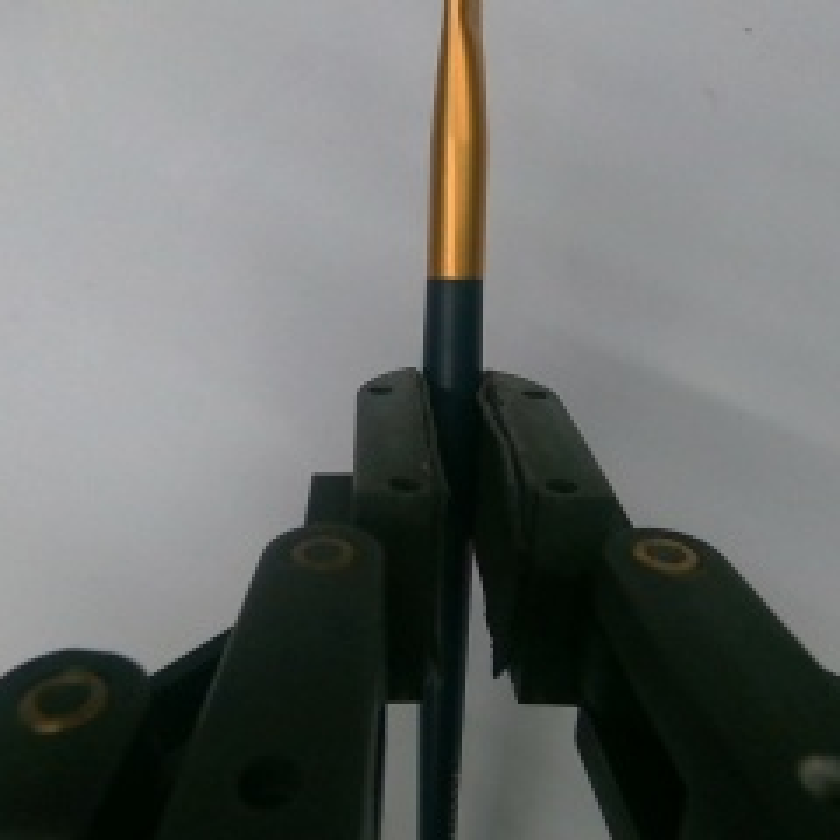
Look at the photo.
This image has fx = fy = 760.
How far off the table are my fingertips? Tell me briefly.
I'd estimate 0.03 m.
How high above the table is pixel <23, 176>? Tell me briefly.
It's 0.00 m up.
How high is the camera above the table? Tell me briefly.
The camera is at 0.15 m.
